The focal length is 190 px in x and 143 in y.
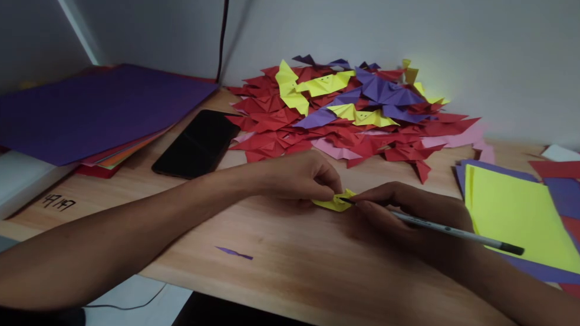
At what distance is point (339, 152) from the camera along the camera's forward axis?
0.946ft

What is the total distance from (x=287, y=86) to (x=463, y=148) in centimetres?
31.2

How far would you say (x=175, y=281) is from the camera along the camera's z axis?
0.15m

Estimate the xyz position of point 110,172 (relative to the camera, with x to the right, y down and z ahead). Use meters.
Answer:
(-0.233, 0.016, 0.223)

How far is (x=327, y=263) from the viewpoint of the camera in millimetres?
184

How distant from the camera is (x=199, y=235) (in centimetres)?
18.7

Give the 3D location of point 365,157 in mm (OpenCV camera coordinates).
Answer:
(109, -9, 285)

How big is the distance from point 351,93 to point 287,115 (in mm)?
93

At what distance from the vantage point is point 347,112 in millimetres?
290

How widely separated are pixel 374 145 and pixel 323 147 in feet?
0.24

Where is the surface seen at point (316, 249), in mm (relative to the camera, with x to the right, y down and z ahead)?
(29, 125, 194)

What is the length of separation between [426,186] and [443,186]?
0.97 inches

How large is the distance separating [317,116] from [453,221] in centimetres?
21.5

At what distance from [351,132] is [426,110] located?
12.1cm

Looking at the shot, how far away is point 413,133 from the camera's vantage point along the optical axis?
31.2 cm

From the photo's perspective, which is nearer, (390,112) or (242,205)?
(242,205)

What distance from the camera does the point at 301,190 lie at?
17.3 cm

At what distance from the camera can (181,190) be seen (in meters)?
0.14

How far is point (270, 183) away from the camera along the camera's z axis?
16.0cm

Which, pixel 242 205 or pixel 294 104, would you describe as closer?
pixel 242 205
